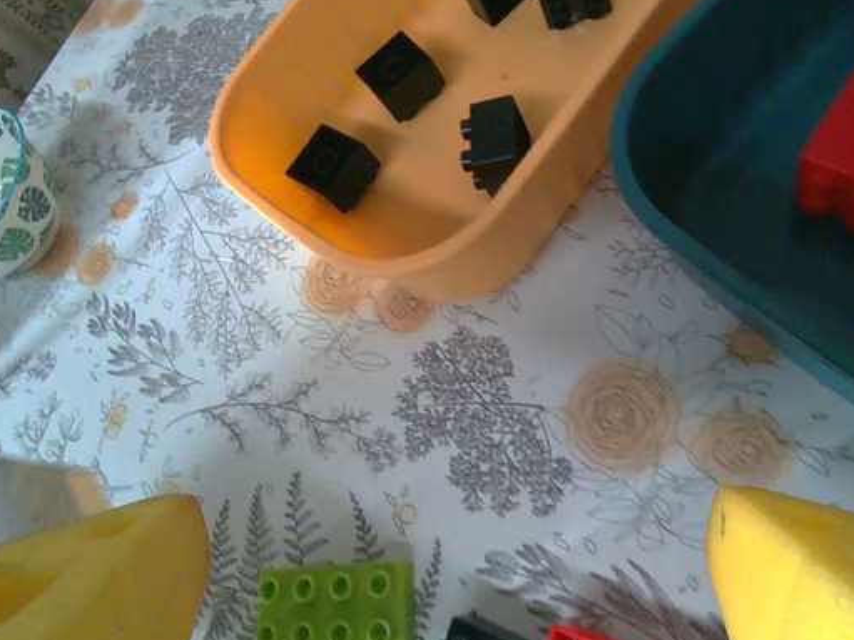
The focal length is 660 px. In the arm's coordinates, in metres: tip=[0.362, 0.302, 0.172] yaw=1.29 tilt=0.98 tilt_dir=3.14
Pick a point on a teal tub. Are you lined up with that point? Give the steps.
Teal tub: pixel (696, 194)
Going straight down, the gripper lands at: (627, 575)
Error right in the picture ≈ 0.046 m
Error up in the picture ≈ 0.135 m
Picture right, in the arm's axes = (cos(yaw), sin(yaw)) = (cos(1.29), sin(1.29)) = (0.277, 0.961)
Picture up, in the arm's axes = (-sin(yaw), cos(yaw)) = (-0.961, 0.277)
Move = error right × picture right + error up × picture up = 0.046 × (0.277, 0.961) + 0.135 × (-0.961, 0.277) = (-0.117, 0.082) m
Target = tip + move = (0.362, 0.302) + (-0.117, 0.082) = (0.245, 0.384) m
Length of the move = √((-0.117)² + 0.082²) = 0.143 m
Lined up (within 0.02 m)? 0.143 ≥ 0.02, so no
